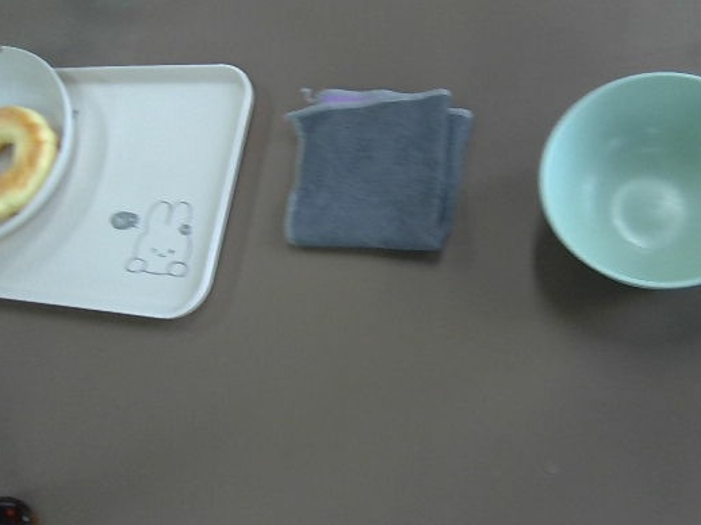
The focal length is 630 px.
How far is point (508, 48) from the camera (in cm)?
47.3
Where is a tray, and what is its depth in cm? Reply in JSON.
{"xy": [125, 238], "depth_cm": 52.0}
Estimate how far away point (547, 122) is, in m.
0.45
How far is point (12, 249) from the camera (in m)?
0.55
